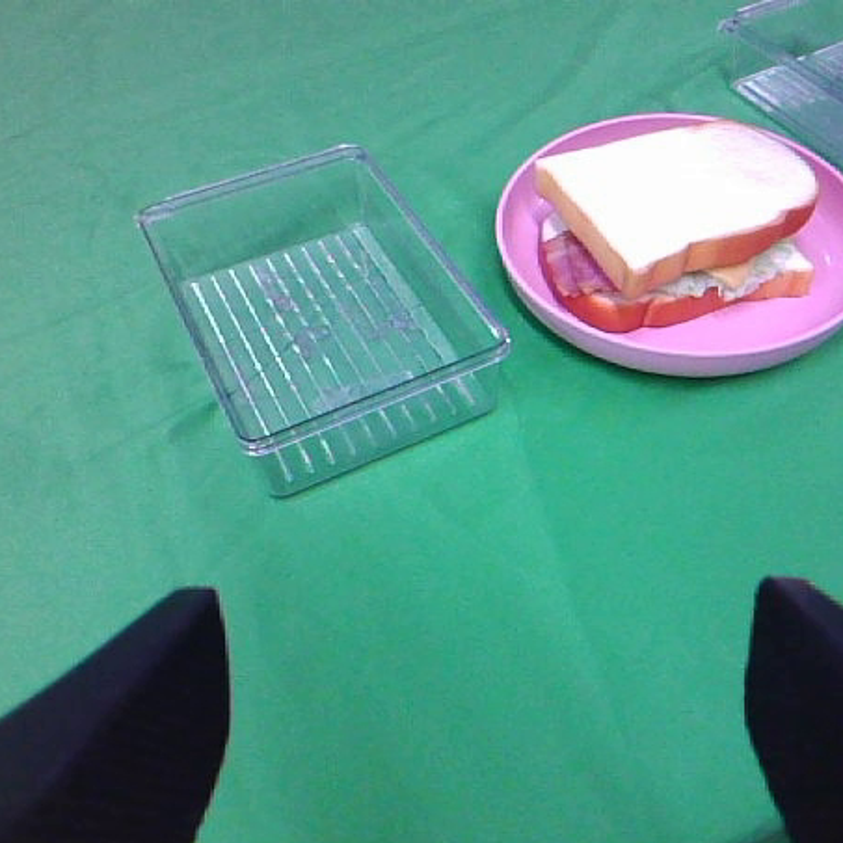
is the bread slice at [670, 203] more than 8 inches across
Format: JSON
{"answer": false}
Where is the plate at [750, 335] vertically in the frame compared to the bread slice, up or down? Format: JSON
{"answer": "down"}
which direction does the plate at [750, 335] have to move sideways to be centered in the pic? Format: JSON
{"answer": "left"}
